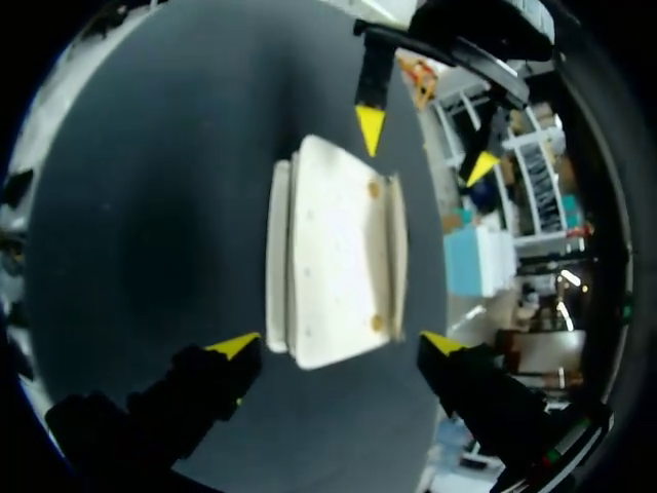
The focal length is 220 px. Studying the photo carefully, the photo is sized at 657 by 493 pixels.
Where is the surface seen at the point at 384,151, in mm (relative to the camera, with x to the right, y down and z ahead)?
(81, -186, 354)

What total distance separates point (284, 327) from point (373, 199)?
0.163 m

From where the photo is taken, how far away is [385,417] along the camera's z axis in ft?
0.958

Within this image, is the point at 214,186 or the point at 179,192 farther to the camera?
the point at 214,186

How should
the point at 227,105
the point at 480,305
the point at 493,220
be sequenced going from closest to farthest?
the point at 227,105 → the point at 493,220 → the point at 480,305

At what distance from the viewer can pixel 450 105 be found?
8.767 ft

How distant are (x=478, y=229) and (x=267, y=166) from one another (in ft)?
5.220

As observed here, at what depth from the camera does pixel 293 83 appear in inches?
9.61

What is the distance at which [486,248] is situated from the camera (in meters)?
1.342

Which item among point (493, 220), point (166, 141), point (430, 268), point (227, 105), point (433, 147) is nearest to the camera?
point (166, 141)

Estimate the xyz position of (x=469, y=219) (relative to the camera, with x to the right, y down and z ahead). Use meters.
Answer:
(1.300, -0.363, 1.878)

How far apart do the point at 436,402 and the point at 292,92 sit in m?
0.685

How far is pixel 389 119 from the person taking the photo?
38.5cm

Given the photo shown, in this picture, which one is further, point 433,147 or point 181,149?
point 433,147

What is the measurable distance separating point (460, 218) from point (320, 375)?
2099mm

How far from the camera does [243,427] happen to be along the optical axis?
161 mm

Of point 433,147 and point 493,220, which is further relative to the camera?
point 433,147

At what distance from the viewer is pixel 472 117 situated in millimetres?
2273

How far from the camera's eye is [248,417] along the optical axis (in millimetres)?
167

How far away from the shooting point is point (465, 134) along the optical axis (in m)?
2.697

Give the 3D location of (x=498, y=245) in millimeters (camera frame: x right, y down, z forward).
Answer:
(1141, -70, 1264)

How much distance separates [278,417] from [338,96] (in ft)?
1.532

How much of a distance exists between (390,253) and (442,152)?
304.5 cm
